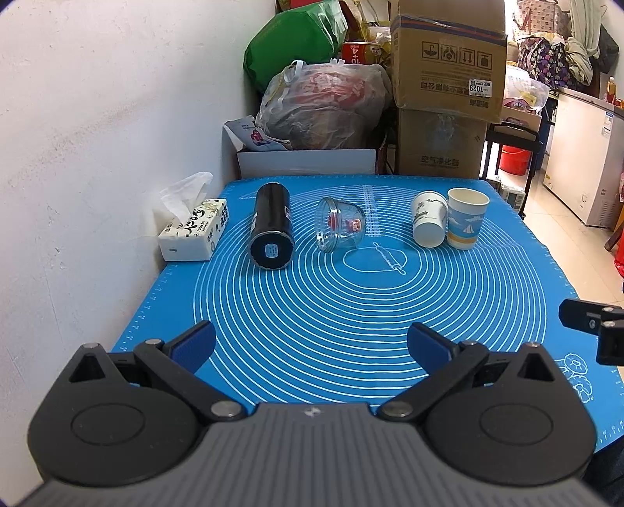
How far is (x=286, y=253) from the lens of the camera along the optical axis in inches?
16.47

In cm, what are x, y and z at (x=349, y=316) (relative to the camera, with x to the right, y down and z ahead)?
(4.2, 7.6, 35.0)

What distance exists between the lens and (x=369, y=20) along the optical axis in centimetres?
133.1

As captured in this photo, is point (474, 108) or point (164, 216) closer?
point (164, 216)

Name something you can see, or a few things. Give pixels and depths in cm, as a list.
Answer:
- blue mat [351, 312]: 35.7 cm
- white paper cup [428, 218]: 42.8 cm

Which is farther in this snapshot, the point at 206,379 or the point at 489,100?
the point at 489,100

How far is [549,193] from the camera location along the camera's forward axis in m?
1.69

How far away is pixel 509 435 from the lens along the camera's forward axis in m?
0.04

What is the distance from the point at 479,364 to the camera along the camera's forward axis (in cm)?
7.7

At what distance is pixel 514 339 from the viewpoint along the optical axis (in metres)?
0.29

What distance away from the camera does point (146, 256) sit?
1.402ft

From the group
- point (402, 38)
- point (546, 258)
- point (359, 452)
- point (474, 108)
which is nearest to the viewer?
point (359, 452)

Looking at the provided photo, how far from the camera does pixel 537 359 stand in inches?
2.81

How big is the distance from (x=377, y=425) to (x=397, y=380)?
9.81 inches

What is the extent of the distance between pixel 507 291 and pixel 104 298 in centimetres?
57.4

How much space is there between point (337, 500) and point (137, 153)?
0.50 meters

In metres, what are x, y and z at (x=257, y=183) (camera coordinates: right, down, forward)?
(-0.143, -0.178, 0.712)

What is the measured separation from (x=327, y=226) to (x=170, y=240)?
0.836 feet
